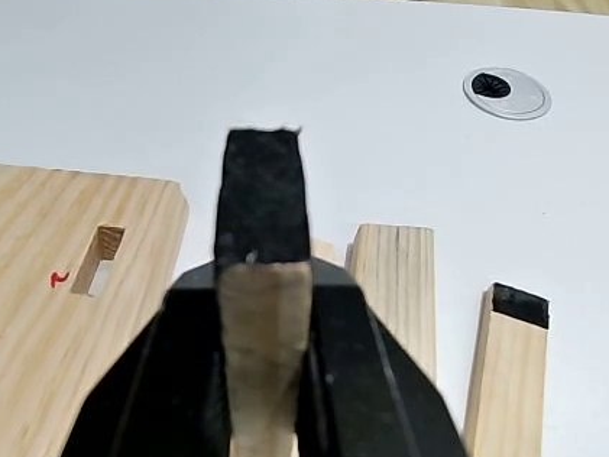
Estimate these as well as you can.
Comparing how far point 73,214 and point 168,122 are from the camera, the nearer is point 73,214.
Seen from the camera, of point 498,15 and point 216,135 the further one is point 498,15.
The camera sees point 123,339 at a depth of 16.3 centimeters.
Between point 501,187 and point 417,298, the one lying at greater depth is point 501,187.
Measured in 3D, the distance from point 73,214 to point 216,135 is 10.6 centimeters.
